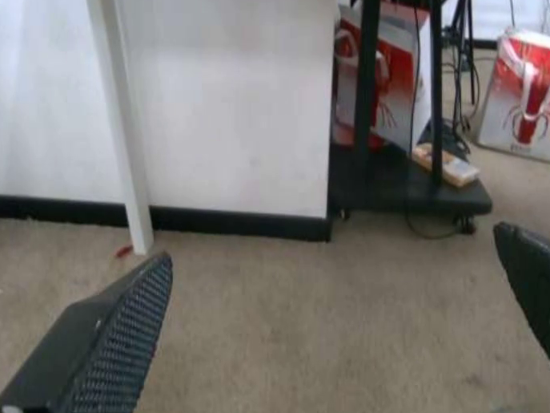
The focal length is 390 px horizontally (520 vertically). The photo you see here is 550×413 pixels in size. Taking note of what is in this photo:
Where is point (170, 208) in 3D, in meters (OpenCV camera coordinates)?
(-0.249, 0.006, 0.964)

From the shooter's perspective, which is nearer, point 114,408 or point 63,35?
point 114,408

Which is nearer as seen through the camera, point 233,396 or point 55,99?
point 233,396

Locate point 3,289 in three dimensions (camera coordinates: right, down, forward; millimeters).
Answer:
(-560, 129, 839)

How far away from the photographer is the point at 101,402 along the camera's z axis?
8.1 centimetres

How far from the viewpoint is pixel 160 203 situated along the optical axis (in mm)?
964

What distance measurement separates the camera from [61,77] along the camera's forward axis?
87.8 cm

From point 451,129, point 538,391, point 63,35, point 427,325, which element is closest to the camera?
point 538,391

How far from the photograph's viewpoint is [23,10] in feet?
2.73

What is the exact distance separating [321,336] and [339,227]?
0.32 m

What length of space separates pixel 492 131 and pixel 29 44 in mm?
1383

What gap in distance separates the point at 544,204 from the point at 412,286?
0.58 meters

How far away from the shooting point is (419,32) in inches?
37.04

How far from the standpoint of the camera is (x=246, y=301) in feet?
2.63

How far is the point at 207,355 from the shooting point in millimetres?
702

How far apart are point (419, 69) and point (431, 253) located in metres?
0.33

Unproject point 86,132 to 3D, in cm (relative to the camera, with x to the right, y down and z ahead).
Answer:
(-42.7, -12.5, 92.0)

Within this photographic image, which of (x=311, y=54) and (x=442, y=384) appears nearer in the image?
(x=442, y=384)

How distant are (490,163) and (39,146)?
132.6 cm

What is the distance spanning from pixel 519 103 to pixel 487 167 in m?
0.20

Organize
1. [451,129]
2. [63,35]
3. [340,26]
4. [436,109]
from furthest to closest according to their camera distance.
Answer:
[451,129], [340,26], [436,109], [63,35]

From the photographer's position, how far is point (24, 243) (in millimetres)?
948

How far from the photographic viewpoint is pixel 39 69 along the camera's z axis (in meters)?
0.88
